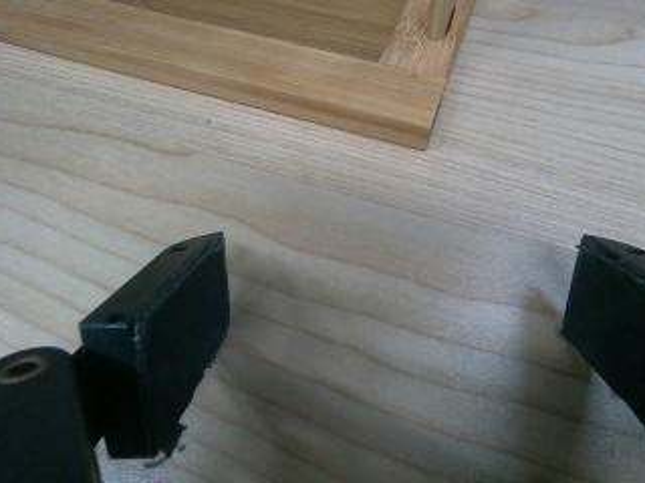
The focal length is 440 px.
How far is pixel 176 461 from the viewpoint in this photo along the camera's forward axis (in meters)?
0.092

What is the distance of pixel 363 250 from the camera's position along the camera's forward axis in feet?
0.366

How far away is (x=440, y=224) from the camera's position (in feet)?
0.373

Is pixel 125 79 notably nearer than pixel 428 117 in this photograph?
No

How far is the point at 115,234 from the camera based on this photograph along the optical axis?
11.8 centimetres

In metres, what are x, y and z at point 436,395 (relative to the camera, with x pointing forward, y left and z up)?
(0.094, -0.025, -0.034)

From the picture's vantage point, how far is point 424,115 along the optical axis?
0.385 ft

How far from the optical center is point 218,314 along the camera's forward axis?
0.301 feet

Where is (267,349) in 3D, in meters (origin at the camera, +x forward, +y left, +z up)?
(0.101, 0.012, -0.025)

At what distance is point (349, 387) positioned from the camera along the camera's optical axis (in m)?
0.096

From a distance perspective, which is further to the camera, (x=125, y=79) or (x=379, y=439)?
(x=125, y=79)

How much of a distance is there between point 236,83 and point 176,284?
80 mm

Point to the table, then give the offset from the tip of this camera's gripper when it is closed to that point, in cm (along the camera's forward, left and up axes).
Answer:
[381, 220], offset (0.4, 0.1, 1.2)

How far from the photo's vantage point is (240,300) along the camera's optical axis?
0.352ft

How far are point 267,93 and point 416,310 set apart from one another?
0.075 meters

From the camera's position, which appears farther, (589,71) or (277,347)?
(589,71)

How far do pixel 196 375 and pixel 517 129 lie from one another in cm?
10.9

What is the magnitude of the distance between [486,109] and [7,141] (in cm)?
14.3
